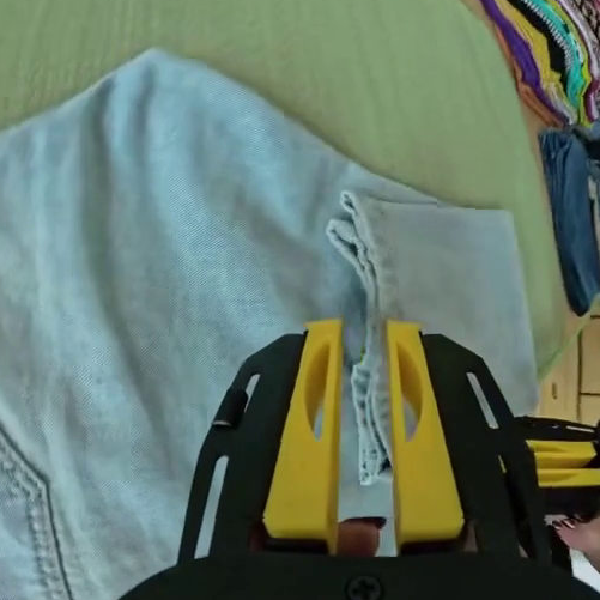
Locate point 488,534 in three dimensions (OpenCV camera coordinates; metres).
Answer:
(0.036, 0.047, 0.049)

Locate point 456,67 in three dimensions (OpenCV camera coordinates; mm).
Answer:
(215, -361, 410)

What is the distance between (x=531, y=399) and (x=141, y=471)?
437mm

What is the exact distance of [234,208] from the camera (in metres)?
0.194

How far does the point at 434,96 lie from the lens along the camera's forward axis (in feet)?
1.181

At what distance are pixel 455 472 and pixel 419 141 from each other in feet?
1.161

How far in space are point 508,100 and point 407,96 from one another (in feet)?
1.249

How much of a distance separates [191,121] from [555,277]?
68.9cm

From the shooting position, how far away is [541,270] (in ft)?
1.651

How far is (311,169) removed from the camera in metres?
0.219

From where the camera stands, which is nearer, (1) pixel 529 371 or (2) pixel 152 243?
(2) pixel 152 243

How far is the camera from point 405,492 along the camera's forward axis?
0.062 m

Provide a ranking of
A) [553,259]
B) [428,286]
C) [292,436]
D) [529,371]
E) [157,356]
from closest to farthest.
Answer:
[292,436]
[157,356]
[428,286]
[529,371]
[553,259]

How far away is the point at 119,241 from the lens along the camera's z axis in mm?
163

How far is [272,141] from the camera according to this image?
195 mm

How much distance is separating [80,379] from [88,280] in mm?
46

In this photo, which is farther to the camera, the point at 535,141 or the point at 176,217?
the point at 535,141

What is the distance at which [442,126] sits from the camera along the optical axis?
361 mm

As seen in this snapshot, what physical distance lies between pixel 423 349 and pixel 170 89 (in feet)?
0.627

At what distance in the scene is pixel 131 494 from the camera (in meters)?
0.147

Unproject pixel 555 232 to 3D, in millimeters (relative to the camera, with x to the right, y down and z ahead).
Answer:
(547, -165, 594)

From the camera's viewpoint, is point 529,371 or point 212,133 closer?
point 212,133

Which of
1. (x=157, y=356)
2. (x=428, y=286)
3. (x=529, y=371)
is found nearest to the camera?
(x=157, y=356)
